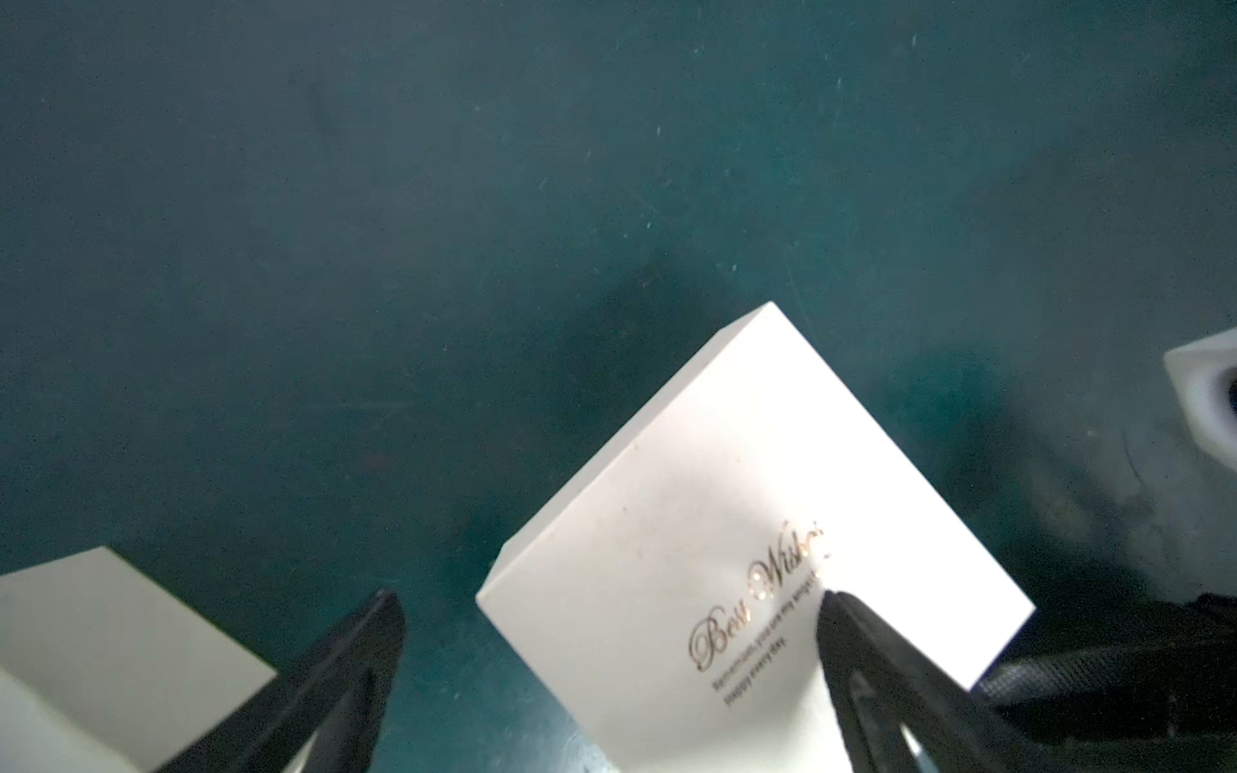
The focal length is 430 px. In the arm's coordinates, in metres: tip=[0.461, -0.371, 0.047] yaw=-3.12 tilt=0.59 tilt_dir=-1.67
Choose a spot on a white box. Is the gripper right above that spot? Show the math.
White box: pixel (754, 473)
Spot straight below the gripper: (614, 621)
Offset right in the image ≈ 0.031 m
Offset up in the image ≈ 0.030 m
Image right, in the arm's axes = (cos(yaw), sin(yaw)) = (cos(-3.12), sin(-3.12)) = (-1.000, -0.022)
Image up, in the arm's axes = (-sin(yaw), cos(yaw)) = (0.022, -1.000)
Move = offset right * image right + offset up * image up = 0.031 * (-1.000, -0.022) + 0.030 * (0.022, -1.000) = (-0.030, -0.031) m
Target = tip + move = (0.461, -0.371) + (-0.030, -0.031) = (0.431, -0.402) m
Distance to move = sqrt((-0.030)^2 + (-0.031)^2) = 0.043 m
Lined up (within 0.02 m)? 0.043 >= 0.02, so no
